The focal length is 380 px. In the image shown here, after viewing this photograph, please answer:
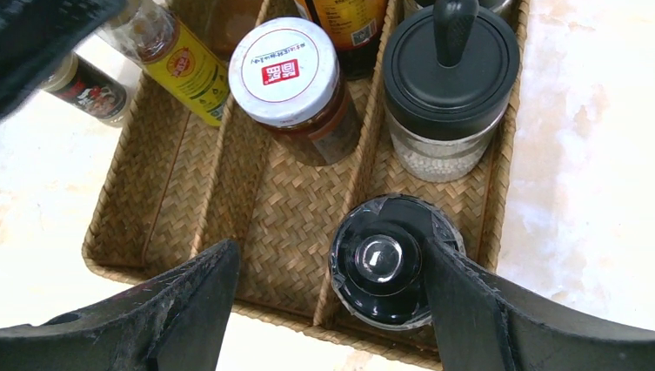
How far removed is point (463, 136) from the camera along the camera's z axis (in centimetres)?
18.2

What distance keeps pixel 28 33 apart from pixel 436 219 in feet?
0.580

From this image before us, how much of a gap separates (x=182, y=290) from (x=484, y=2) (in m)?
0.195

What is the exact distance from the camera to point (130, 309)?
0.264ft

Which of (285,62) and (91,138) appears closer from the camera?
(285,62)

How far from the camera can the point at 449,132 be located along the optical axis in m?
0.177

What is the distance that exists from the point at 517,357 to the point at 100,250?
0.266m

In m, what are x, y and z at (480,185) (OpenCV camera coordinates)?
(0.107, 0.000, 0.259)

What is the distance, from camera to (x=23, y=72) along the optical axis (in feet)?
0.506

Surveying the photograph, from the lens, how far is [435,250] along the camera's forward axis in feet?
0.426

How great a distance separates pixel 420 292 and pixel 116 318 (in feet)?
0.343

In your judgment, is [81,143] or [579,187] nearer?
[579,187]

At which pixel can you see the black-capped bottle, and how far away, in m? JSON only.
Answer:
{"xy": [389, 262], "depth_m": 0.135}

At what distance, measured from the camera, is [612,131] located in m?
0.250

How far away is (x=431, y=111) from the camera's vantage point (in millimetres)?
168

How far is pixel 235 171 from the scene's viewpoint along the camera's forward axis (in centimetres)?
26.7

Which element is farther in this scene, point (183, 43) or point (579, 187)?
point (579, 187)

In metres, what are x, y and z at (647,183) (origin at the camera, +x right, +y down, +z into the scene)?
(0.211, -0.002, 0.238)
